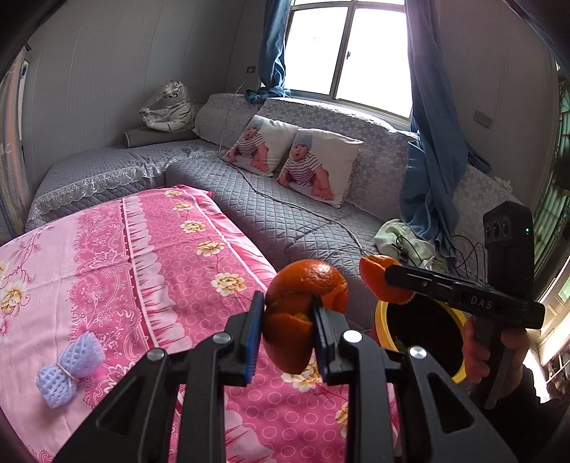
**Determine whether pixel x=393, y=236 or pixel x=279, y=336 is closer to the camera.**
pixel x=279, y=336

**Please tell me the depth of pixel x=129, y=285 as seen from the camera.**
approx. 11 in

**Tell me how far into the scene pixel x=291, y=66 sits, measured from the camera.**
approx. 62 in

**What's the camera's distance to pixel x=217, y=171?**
approx. 44 in

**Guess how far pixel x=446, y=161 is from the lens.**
approx. 29 in

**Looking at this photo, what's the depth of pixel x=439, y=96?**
approx. 28 in

